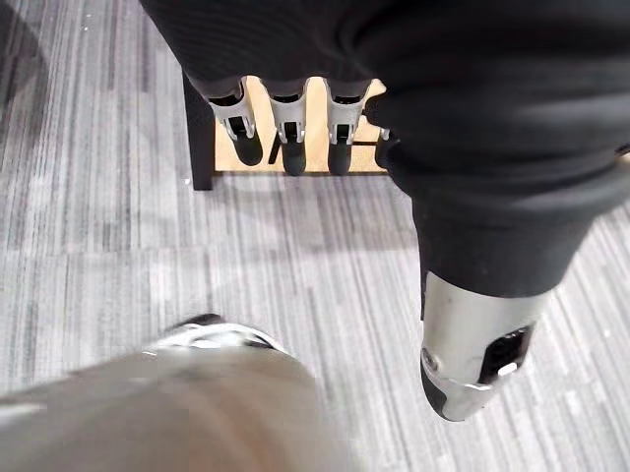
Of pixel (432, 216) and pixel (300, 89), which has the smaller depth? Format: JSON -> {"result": "pixel (432, 216)"}
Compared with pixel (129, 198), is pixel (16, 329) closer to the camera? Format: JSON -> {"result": true}
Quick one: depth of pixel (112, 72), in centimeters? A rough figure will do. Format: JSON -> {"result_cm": 67}
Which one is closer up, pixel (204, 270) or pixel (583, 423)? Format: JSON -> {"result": "pixel (204, 270)"}
